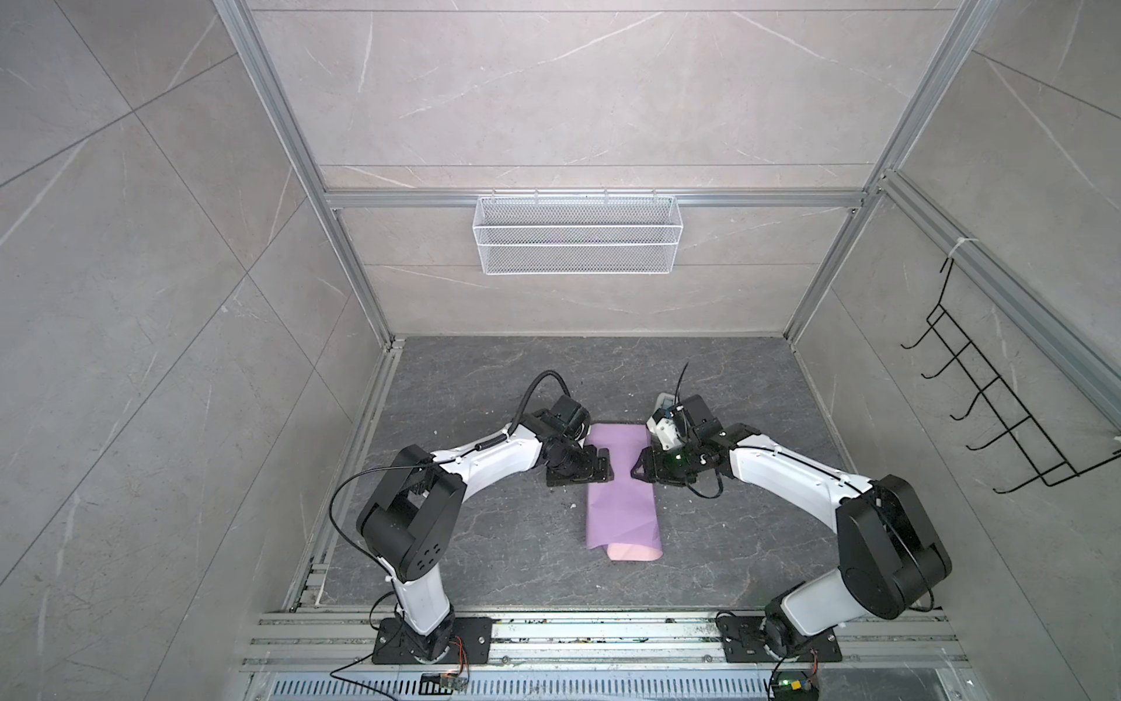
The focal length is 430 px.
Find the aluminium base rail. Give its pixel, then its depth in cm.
(685, 648), 74.6 cm
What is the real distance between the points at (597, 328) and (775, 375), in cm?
50.4
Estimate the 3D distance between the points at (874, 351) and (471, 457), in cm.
92.9
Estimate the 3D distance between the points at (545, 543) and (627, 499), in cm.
19.0
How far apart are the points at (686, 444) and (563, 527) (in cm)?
32.0
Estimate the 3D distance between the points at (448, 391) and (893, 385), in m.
1.025
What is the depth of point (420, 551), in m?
0.468
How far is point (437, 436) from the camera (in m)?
1.023
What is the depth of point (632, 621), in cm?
78.2
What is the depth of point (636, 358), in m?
1.180
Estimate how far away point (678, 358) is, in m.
1.182
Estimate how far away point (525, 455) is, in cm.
61.9
